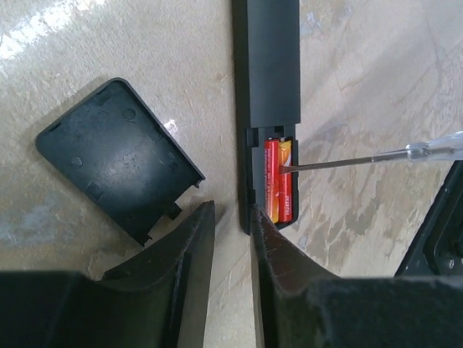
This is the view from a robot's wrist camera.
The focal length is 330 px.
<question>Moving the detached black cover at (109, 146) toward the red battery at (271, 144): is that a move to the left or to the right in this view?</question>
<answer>right</answer>
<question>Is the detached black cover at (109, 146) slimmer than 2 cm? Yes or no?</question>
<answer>no</answer>
